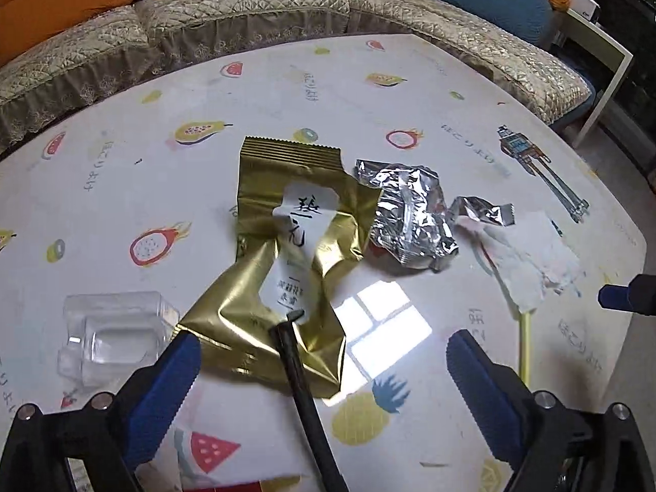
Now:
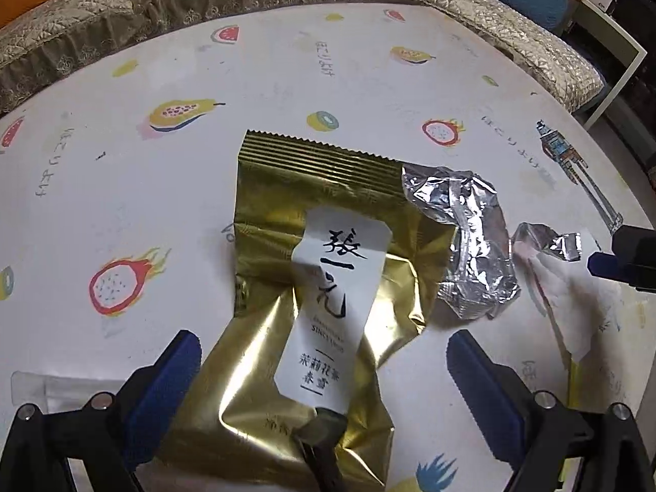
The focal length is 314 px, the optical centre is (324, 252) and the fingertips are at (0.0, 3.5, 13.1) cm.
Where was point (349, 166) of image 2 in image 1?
[309, 154]
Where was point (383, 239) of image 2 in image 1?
[333, 201]
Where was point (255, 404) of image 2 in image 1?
[243, 307]
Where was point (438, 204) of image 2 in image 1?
[389, 187]
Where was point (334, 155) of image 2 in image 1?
[300, 149]
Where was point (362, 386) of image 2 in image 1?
[316, 294]
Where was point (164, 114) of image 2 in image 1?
[186, 132]
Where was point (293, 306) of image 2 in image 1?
[275, 250]
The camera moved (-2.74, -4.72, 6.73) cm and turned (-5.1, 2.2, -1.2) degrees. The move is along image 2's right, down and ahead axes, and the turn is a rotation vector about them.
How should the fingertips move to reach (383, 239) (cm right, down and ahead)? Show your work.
Same point in image 1: (333, 201)
Lens distortion: small
With the camera's turn undone = (333, 201) rotated by (5.1, -2.2, 1.2) degrees = (322, 172)
Disparity in y = 172 - 239 = -67 px
Pixels from centre = 172 - 252 = -80 px
Depth = (focal length * move down - pixels from centre * move ahead) / disparity = (314 * (-4.72) - (-80) * 6.73) / (-67) = (-1482.08 - (-538.4)) / (-67) = -943.68 / (-67) = 14.1 cm
Right of the camera = (x - centre x) * depth / focal length = (383 - 324) * 14.1 / 314 = 2.6 cm
Down from the camera = (y - centre y) * depth / focal length = (239 - 252) * 14.1 / 314 = -0.6 cm
Offset = (right, down, depth) - fingertips = (2.6, -0.6, 14.1) - (0.0, 3.5, 13.1) = (2.6, -4.1, 1.0) cm
Is that point where the fingertips would close? no
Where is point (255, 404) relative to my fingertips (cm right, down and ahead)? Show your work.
Same point in image 1: (243, 307)
Lens distortion: too large to triangulate
Depth by eye: about 11.6 cm
Right of the camera: about -2.8 cm
Down from the camera: about 6.2 cm
Offset = (right, down, depth) - fingertips = (-2.8, 6.2, 11.6) - (0.0, 3.5, 13.1) = (-2.8, 2.7, -1.5) cm
Is that point where the fingertips would close? no
